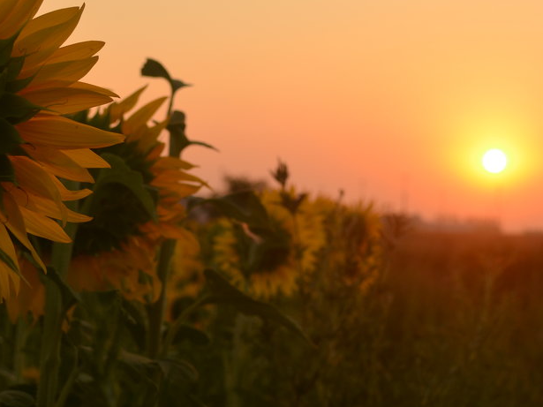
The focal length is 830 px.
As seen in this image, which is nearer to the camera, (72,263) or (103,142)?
(103,142)

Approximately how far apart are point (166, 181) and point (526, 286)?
13732mm

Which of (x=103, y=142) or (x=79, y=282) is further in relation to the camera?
(x=79, y=282)

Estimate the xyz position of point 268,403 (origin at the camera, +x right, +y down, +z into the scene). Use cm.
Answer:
(-1, 75, 312)

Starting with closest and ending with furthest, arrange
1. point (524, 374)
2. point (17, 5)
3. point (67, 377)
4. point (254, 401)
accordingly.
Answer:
point (17, 5)
point (67, 377)
point (254, 401)
point (524, 374)

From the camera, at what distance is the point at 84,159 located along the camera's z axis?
1051mm

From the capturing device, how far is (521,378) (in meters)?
4.32

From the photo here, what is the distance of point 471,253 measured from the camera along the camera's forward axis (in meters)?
17.9

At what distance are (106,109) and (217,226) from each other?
9.06 ft

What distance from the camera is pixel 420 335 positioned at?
491cm

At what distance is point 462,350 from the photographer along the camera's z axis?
128 inches

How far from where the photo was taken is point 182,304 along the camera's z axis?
127 inches

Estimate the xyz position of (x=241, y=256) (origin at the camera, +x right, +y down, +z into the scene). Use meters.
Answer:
(-0.11, 0.20, 3.17)

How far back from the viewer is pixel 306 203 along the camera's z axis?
4.30 meters

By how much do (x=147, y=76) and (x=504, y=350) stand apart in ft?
8.73

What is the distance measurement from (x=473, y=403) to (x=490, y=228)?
142 ft

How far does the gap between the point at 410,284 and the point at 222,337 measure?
7357 millimetres

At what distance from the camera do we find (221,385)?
3199 mm

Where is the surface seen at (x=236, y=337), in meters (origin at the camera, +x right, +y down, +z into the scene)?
(-0.12, 0.45, 2.81)

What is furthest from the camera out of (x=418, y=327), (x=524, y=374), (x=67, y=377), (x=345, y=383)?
(x=418, y=327)

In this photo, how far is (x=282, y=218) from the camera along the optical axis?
390 cm

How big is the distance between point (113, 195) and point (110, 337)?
0.98 feet

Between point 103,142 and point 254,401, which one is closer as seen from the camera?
point 103,142
